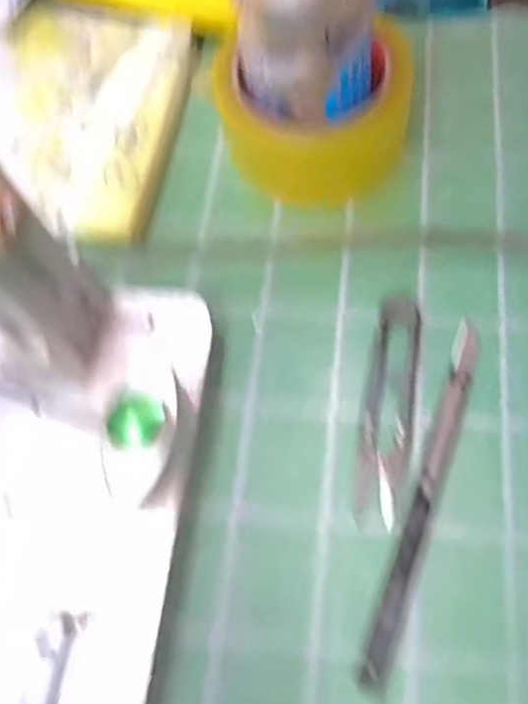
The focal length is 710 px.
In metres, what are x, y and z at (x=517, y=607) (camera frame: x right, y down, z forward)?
(0.100, 0.100, 0.285)

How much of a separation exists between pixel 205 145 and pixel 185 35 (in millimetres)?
69

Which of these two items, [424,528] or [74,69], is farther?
[74,69]

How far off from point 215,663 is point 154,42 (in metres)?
0.323

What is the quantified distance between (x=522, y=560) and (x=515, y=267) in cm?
13.1

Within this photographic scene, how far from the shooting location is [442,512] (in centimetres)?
29.9

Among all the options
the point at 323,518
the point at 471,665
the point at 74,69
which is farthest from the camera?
the point at 74,69

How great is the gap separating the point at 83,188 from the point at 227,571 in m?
0.202

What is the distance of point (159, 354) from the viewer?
32.1cm

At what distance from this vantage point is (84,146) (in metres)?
0.374

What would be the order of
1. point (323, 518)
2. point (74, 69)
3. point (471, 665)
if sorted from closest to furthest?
point (471, 665)
point (323, 518)
point (74, 69)

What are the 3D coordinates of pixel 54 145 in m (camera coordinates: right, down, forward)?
(-0.112, -0.112, 0.377)

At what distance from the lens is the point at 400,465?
0.309m

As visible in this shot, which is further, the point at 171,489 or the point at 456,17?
the point at 456,17

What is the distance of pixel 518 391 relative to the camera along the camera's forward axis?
1.031 feet

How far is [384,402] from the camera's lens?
32.1cm

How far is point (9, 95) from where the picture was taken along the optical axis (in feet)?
1.267

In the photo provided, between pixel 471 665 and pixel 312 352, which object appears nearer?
pixel 471 665

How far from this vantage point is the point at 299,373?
332 mm

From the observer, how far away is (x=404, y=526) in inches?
11.67

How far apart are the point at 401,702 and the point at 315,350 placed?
0.147 m

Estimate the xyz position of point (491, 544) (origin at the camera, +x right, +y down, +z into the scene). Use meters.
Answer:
(0.094, 0.078, 0.294)

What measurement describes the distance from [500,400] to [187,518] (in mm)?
146
